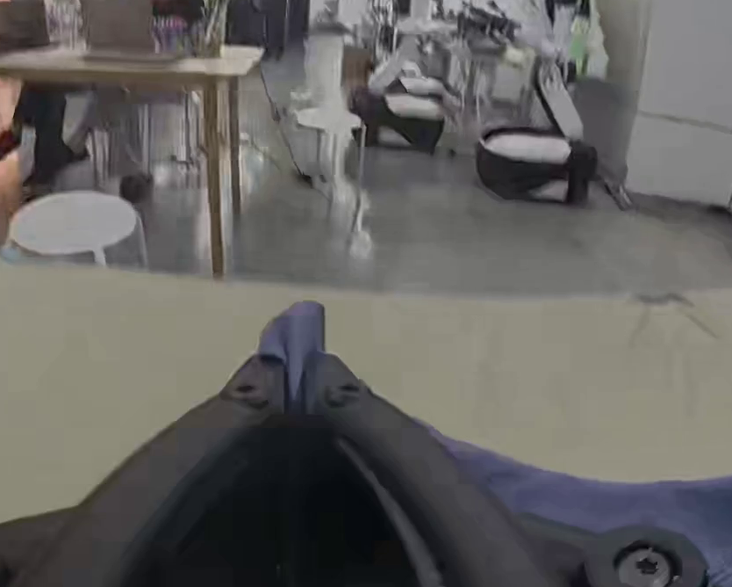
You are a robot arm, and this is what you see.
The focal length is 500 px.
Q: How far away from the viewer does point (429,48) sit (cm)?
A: About 345.7 cm.
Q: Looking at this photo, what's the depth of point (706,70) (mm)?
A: About 2453 mm.
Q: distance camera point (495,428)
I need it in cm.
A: About 65.4 cm.
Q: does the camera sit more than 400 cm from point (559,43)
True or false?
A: False.
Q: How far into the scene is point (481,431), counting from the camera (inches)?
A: About 25.5 in.
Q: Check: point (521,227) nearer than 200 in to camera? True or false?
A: True.
